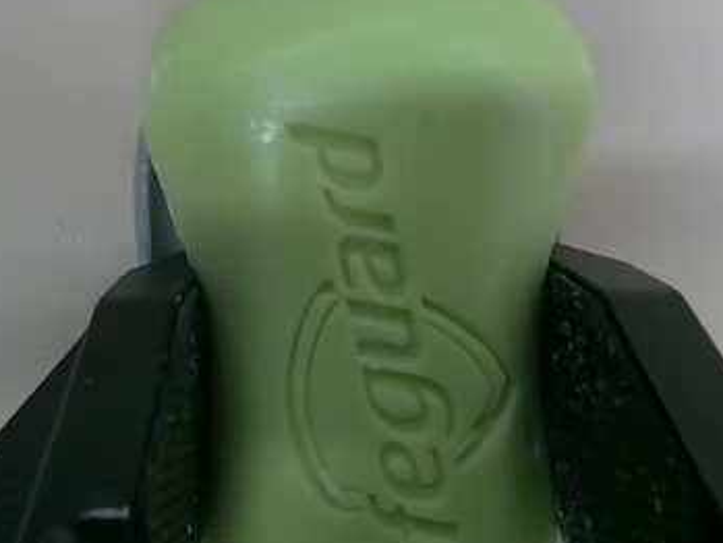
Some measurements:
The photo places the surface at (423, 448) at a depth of 0.078 m.
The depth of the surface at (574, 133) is 0.082 m.
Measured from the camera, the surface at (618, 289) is 0.076 m away.
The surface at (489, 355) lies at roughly 0.079 m from the camera.
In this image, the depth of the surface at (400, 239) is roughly 0.076 m.
